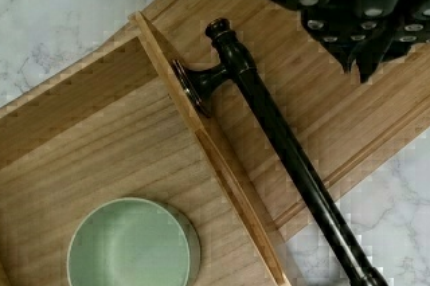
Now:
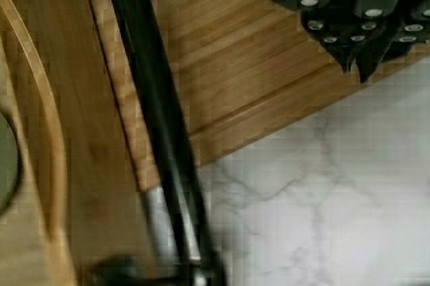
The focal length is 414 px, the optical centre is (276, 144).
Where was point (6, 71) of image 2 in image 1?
[220, 183]
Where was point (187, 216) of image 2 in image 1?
[348, 248]
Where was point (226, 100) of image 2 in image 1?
[327, 164]
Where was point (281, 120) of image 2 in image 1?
[369, 169]
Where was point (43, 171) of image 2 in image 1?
[259, 240]
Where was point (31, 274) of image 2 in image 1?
out of view
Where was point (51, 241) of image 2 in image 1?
[279, 283]
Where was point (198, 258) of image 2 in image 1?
[364, 274]
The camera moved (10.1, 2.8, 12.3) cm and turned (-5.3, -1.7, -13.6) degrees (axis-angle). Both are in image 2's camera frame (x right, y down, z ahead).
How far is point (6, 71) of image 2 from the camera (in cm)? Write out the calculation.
Match in image 1: (220, 183)
Lens distortion: small
Without the rotation = (220, 183) rotated by (5.3, 1.7, 13.6) degrees = (229, 132)
Parallax in x = 229 - 6 = 223 px
Pixels from centre = 229 - 276 = -47 px
Depth = (focal length × move right - pixels from centre × move ahead) / parallax = (414 × 10.1 - (-47) × 12.3) / 223 = (4181.4 - (-578.1)) / 223 = 4759.5 / 223 = 21.3 cm
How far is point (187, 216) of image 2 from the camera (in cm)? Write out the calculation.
Match in image 1: (348, 248)
Lens distortion: small
Without the rotation = (348, 248) rotated by (5.3, 1.7, 13.6) degrees = (337, 224)
Parallax in x = 337 - 187 = 150 px
Pixels from centre = 337 - 276 = 61 px
Depth = (focal length × move right - pixels from centre × move ahead) / parallax = (414 × 10.1 - 61 × 12.3) / 150 = (4181.4 - 750.3) / 150 = 3431.1 / 150 = 22.9 cm
